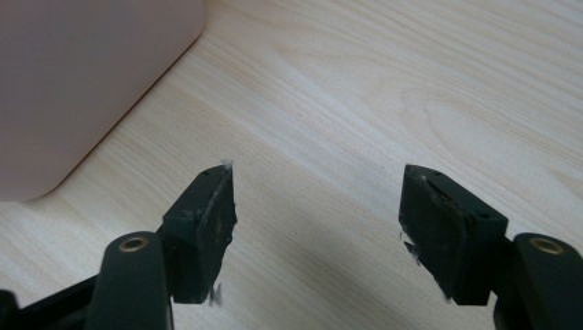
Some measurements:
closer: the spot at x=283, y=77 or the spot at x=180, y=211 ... the spot at x=180, y=211
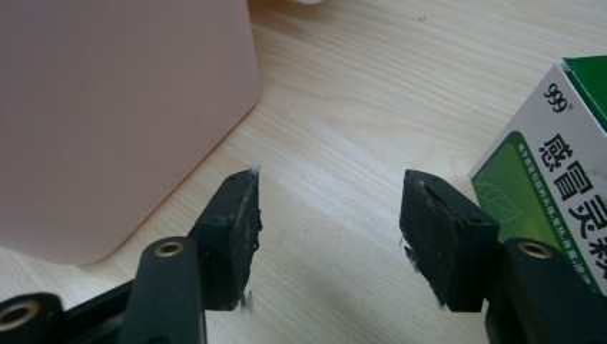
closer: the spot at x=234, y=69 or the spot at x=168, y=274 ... the spot at x=168, y=274
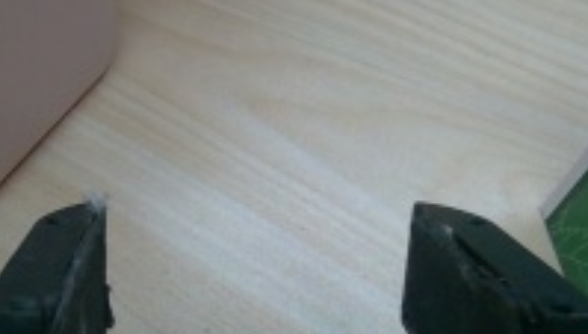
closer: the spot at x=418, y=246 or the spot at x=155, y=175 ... the spot at x=418, y=246
